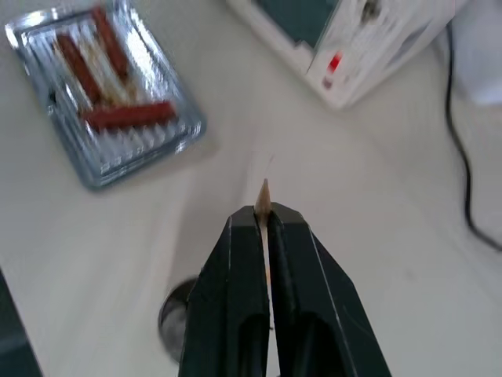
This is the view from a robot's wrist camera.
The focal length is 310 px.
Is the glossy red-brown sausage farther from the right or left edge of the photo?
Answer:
right
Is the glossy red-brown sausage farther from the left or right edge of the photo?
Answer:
right
